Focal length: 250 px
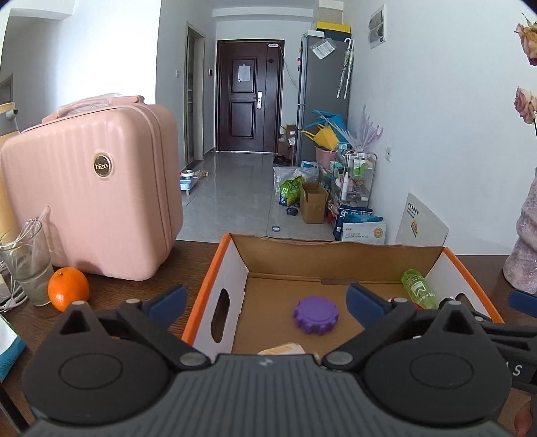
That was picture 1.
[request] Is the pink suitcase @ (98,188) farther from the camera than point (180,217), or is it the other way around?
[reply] point (180,217)
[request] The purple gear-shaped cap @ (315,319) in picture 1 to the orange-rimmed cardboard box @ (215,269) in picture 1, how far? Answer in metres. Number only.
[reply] 0.125
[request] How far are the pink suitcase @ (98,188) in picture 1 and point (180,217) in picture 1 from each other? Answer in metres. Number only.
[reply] 0.160
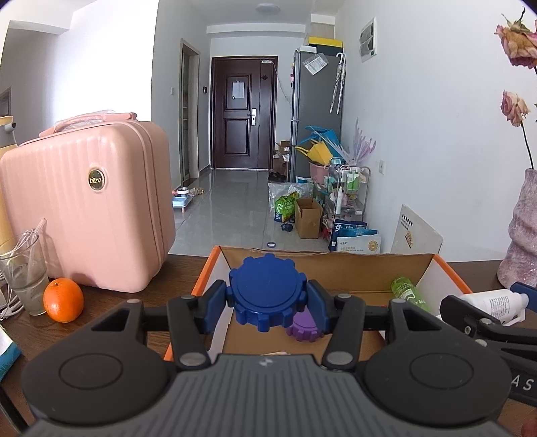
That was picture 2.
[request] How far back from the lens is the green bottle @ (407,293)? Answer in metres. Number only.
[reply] 0.301
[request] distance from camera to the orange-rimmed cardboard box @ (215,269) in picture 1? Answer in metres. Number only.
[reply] 0.258
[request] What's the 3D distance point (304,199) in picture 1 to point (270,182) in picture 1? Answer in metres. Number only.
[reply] 1.048
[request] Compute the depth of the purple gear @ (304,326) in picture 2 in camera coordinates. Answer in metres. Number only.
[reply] 0.269
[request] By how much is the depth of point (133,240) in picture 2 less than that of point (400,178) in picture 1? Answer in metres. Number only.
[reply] 1.081
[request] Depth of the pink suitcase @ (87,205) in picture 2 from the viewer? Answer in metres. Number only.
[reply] 0.249
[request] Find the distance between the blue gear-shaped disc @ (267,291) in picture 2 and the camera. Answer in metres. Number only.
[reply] 0.140
